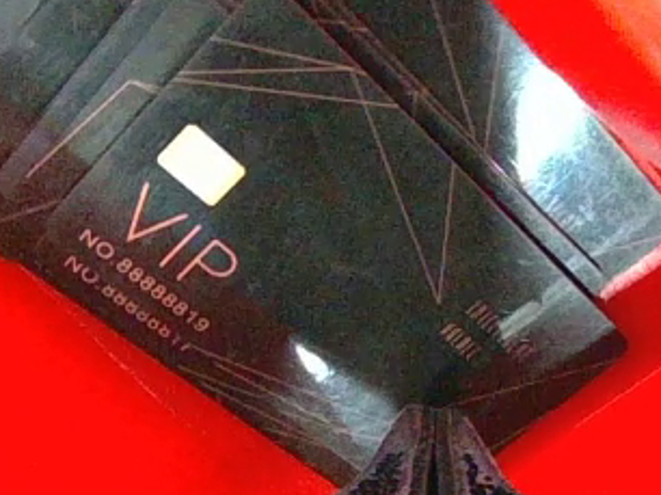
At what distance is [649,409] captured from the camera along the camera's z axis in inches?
5.69

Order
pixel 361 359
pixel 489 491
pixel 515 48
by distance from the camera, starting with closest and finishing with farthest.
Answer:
pixel 489 491 → pixel 515 48 → pixel 361 359

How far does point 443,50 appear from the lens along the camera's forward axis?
5.06 inches

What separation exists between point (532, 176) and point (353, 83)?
1.25 inches

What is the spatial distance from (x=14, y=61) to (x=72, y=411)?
56 millimetres

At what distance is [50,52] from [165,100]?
18mm

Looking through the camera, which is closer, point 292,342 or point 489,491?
point 489,491

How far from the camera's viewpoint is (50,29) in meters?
0.13

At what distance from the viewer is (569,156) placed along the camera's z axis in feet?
0.43

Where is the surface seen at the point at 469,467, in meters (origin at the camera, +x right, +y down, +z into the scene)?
(0.018, 0.029, 0.108)

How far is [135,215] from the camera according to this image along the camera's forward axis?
14.1 centimetres

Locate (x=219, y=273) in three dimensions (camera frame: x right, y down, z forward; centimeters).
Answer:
(-1.8, 0.5, 14.4)

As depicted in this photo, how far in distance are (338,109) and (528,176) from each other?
32mm

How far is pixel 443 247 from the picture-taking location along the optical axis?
0.454 ft

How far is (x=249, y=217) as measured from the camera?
0.456ft

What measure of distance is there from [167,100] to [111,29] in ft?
0.04

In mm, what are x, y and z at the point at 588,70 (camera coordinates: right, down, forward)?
(38, -26, 124)

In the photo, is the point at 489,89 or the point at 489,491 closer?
the point at 489,491

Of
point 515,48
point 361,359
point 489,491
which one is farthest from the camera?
point 361,359

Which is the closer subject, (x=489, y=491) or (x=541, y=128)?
(x=489, y=491)

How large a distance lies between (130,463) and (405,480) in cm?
6.2

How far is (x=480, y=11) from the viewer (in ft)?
0.41

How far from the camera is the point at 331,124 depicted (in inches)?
5.20
